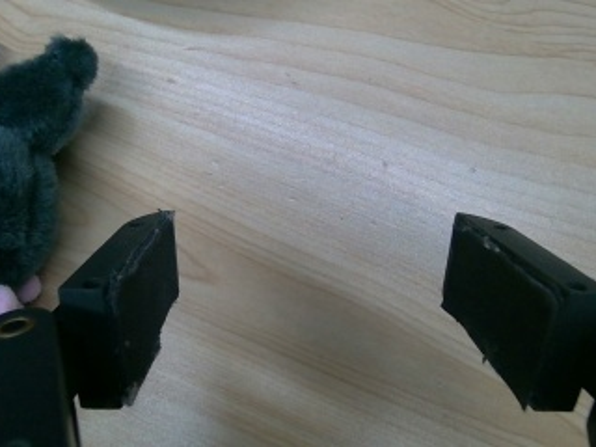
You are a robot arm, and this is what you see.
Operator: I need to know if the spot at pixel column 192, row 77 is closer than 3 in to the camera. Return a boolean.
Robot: false
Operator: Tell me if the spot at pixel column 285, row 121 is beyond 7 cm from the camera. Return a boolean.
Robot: true
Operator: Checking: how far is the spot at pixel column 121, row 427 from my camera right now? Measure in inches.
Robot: 5 in
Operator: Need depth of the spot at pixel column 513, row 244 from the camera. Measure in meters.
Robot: 0.08 m
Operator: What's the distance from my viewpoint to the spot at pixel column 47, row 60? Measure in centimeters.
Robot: 12 cm
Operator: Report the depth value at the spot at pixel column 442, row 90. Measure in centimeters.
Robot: 16 cm
